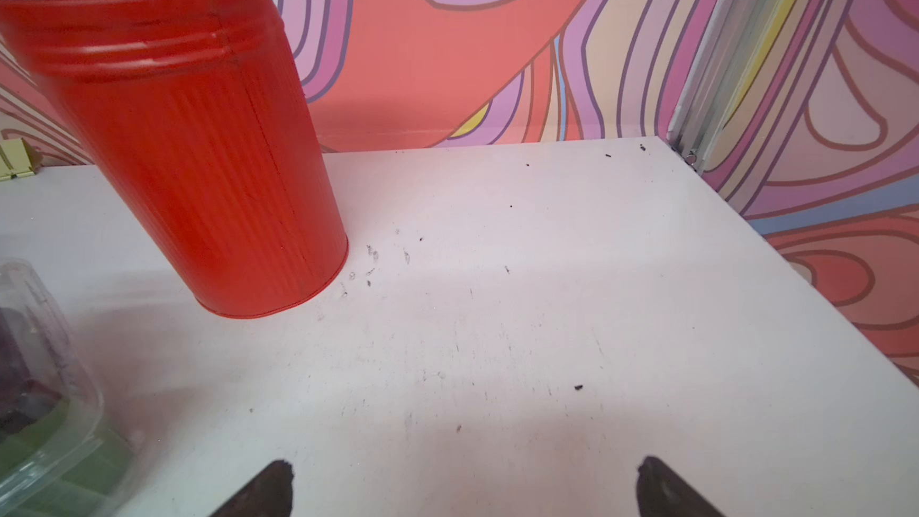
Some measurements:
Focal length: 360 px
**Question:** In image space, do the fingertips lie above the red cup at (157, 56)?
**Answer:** No.

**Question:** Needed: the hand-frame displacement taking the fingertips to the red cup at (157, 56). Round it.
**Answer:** 12 cm left, 10 cm up and 10 cm forward.

